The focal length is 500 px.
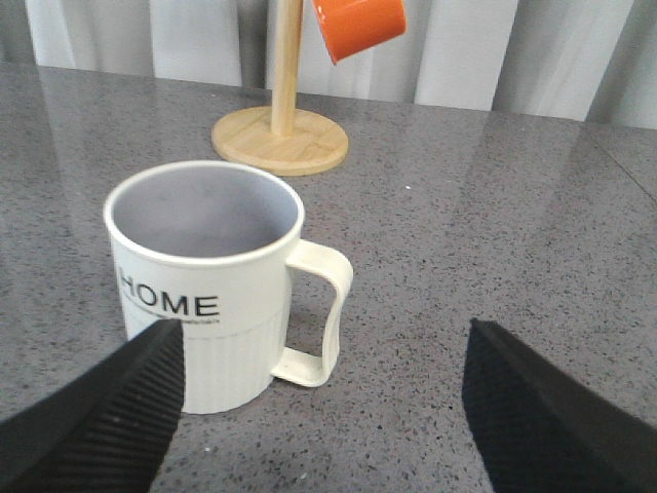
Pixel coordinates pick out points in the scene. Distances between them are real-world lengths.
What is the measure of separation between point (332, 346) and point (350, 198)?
0.20m

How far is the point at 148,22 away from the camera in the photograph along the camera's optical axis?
0.59 meters

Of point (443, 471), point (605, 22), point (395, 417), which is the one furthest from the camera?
point (605, 22)

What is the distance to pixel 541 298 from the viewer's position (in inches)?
13.49

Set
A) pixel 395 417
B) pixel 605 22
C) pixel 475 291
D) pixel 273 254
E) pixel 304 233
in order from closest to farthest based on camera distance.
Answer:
pixel 273 254
pixel 395 417
pixel 475 291
pixel 304 233
pixel 605 22

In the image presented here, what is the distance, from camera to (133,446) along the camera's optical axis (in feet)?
0.29

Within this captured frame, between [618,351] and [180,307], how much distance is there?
0.26 m

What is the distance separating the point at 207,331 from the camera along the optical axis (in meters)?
0.21

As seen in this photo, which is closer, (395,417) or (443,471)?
(443,471)

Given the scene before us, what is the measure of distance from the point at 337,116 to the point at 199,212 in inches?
13.08

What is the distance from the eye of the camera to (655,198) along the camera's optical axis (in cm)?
47.8

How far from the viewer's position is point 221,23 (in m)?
0.57

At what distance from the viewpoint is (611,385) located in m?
0.29

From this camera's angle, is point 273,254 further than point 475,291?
No

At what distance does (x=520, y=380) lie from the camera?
3.53 inches

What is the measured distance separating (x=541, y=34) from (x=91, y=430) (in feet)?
2.07

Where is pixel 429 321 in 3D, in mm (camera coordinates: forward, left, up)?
(313, -65, -54)

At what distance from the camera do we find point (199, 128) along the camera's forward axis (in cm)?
50.2

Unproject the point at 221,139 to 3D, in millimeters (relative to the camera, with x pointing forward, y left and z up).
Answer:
(464, 95, 87)

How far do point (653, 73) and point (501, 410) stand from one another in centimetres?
65.3

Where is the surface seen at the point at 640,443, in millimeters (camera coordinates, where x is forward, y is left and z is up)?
(69, -42, -28)

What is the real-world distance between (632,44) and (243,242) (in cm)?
56.4

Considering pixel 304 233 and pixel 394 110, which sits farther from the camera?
pixel 394 110
